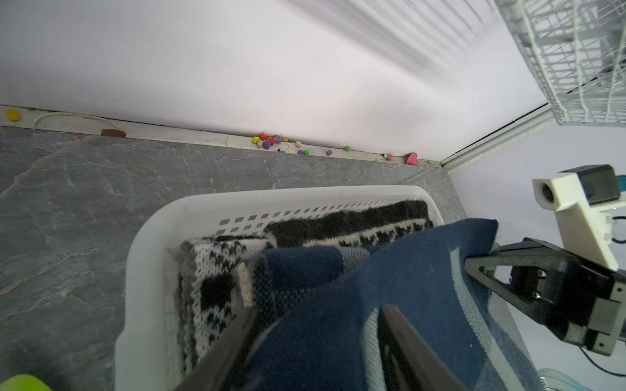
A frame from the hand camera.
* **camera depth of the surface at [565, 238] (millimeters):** 188
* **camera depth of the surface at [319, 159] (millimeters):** 374
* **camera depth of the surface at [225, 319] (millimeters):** 124
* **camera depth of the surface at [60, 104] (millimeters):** 208
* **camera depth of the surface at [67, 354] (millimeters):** 153
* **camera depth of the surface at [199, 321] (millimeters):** 118
